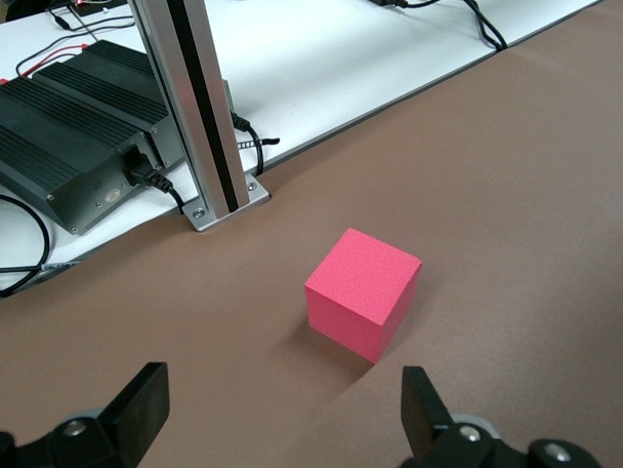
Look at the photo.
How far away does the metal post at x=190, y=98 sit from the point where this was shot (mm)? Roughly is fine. 289
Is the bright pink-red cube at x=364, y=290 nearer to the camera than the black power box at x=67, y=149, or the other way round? bright pink-red cube
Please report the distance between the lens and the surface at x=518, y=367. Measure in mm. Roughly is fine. 285
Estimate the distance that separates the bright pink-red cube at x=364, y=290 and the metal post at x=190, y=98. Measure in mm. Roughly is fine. 186
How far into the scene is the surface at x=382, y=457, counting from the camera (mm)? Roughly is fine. 253
